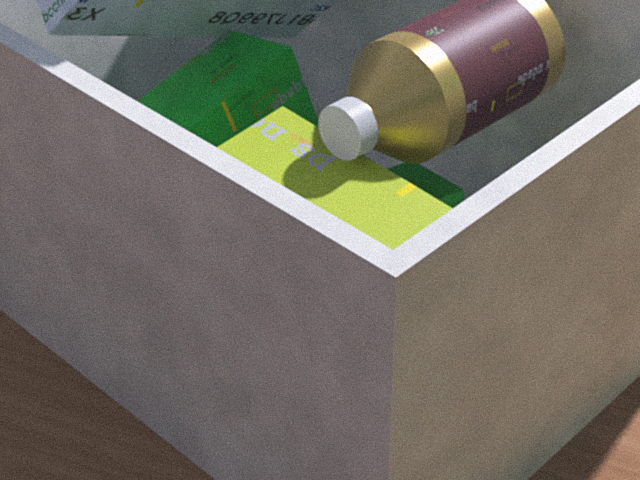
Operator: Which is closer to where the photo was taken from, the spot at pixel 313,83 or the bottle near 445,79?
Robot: the bottle near 445,79
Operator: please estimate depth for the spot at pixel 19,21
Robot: roughly 0.802 m
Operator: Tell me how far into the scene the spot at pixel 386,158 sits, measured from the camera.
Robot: roughly 0.932 m
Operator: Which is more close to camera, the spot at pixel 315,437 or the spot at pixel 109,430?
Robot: the spot at pixel 315,437
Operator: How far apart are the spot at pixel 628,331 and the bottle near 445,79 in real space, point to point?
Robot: roughly 0.185 m
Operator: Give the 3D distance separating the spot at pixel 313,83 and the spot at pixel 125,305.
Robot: roughly 0.325 m
